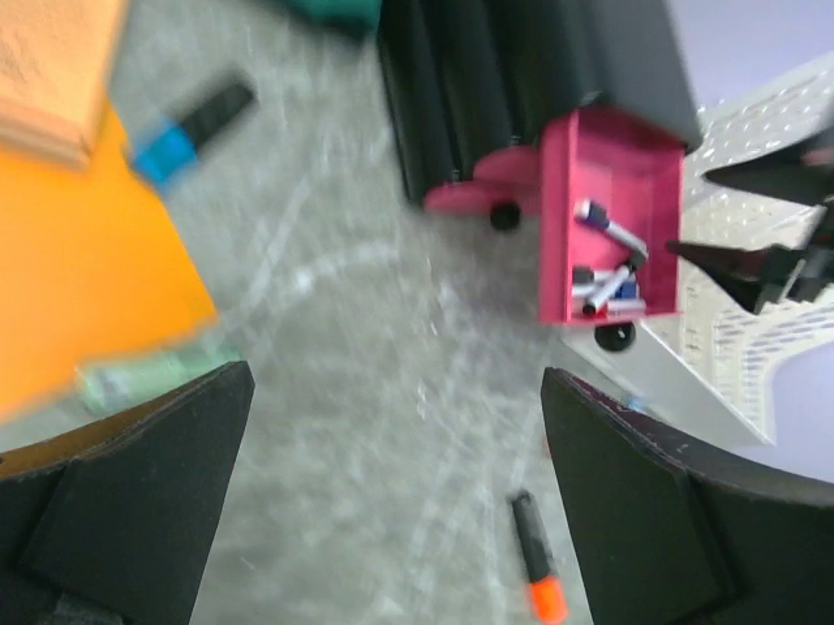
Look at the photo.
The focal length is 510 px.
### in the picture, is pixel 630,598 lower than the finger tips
yes

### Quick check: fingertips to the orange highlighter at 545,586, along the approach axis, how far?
1.5 centimeters

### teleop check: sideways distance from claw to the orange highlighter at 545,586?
11.5 centimeters to the right

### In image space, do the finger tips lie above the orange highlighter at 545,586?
yes

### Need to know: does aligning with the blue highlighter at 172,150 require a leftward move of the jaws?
yes

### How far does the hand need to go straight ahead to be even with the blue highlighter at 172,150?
18.3 centimeters

